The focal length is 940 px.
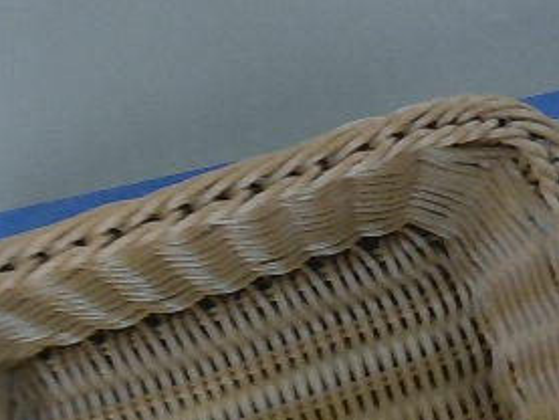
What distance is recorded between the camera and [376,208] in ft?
1.12

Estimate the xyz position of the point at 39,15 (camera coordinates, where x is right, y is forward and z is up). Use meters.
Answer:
(-0.100, 0.396, 0.081)

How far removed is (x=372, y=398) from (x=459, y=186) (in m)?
0.09

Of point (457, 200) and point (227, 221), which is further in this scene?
point (457, 200)

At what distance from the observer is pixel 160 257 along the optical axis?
32.4 cm

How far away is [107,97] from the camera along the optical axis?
0.39m

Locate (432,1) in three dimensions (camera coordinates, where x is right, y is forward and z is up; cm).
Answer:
(6.3, 39.2, 8.6)

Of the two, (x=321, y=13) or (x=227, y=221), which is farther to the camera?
(x=321, y=13)

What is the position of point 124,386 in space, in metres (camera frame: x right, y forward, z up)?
(-0.061, 0.363, -0.069)

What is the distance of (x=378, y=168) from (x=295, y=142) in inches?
3.15

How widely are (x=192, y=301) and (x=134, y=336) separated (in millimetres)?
27

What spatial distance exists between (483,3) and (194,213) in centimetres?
16.1

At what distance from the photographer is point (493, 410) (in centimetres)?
36.3

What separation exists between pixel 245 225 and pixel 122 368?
8.6 cm

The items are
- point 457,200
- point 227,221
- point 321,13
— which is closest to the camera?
point 227,221

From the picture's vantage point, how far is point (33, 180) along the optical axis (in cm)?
38.9

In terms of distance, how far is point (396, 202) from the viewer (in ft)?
1.13

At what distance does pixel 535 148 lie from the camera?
1.024 feet

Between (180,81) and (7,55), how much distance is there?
0.07 m

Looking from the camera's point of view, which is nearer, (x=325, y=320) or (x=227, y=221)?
(x=227, y=221)

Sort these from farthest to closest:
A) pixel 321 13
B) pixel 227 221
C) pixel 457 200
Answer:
pixel 321 13
pixel 457 200
pixel 227 221

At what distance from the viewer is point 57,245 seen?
31.2cm

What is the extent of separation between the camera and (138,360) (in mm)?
364
